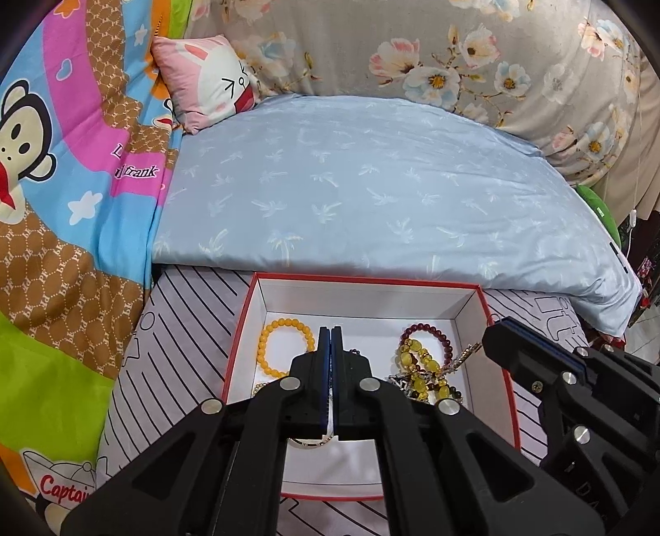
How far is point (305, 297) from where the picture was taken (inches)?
Roughly 9.8 in.
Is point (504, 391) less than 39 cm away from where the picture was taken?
Yes.
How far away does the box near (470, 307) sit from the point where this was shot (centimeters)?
Roughly 24.2 cm.
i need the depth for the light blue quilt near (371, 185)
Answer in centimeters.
Roughly 39.4 cm.
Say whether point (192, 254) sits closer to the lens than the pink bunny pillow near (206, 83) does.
Yes.
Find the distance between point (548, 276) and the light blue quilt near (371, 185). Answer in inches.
Roughly 13.1 in.
